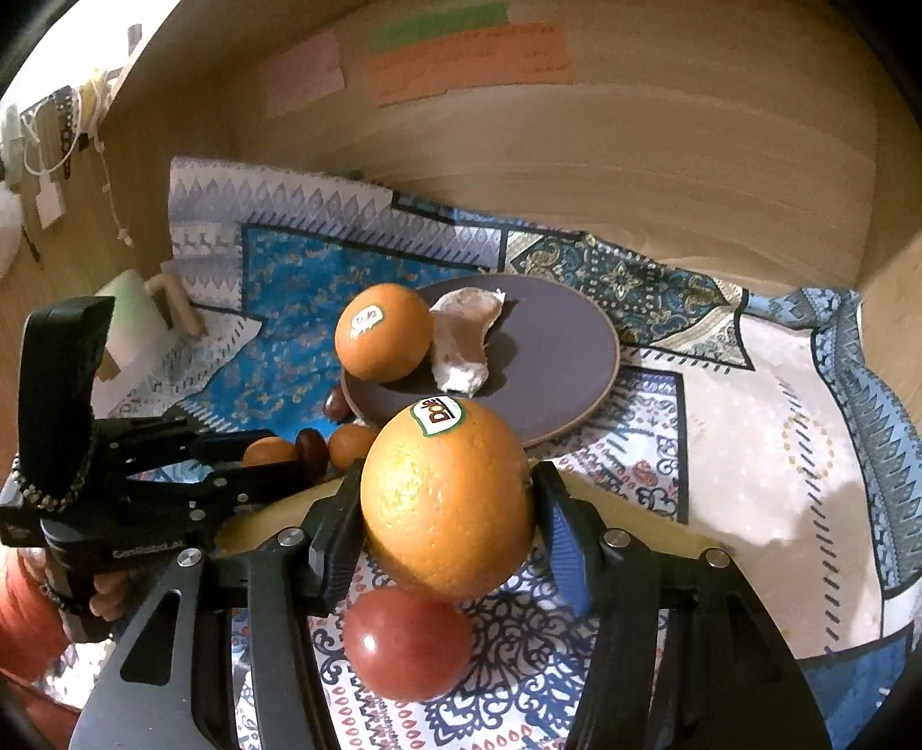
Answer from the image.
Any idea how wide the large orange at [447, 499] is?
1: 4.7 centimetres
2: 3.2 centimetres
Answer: 1: 4.7 centimetres
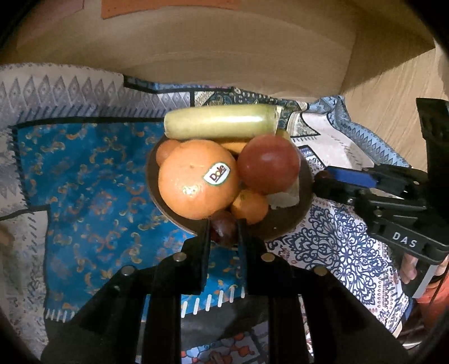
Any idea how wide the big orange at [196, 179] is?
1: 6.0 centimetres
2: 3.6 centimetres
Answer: 1: 6.0 centimetres
